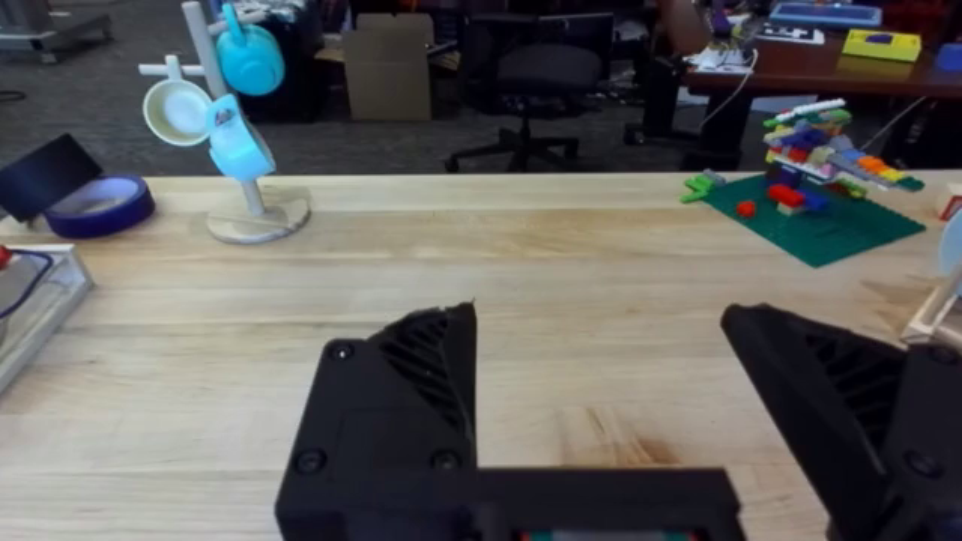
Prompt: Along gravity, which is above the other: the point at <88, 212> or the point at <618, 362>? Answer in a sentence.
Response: It's the point at <88, 212>.

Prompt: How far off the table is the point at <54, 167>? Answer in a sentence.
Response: Its height is 6.0 centimetres.

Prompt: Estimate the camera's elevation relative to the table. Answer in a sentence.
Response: It's 29.2 centimetres up.

